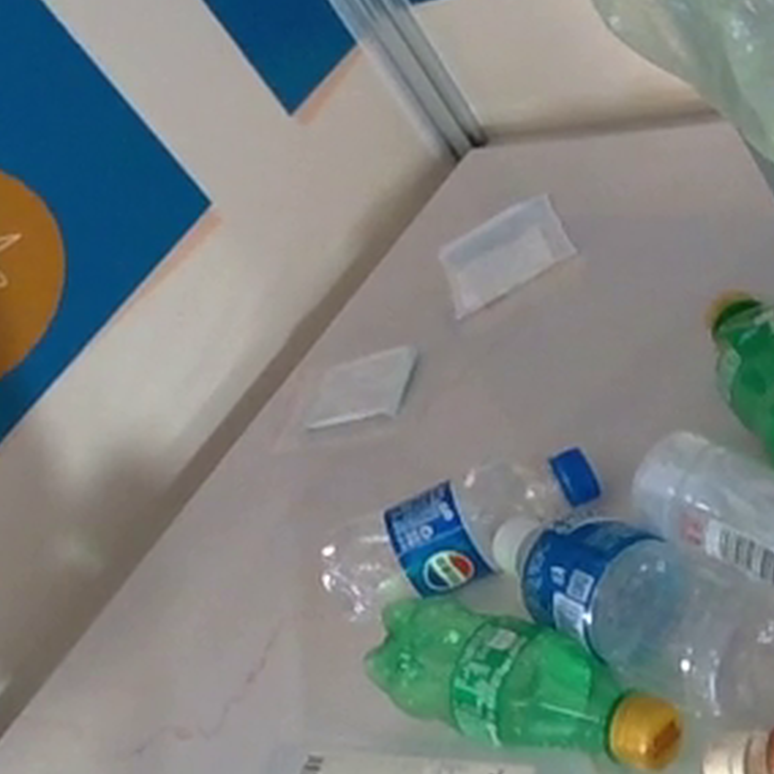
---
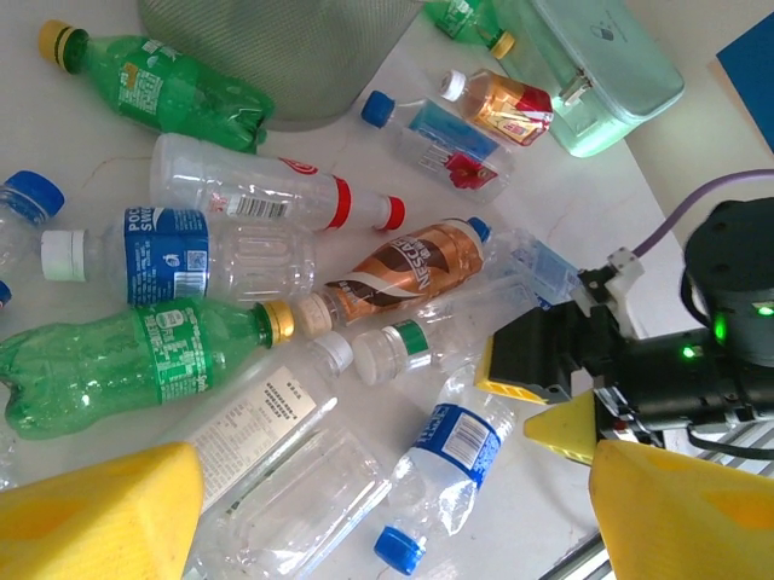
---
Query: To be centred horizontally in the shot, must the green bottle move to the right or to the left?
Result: right
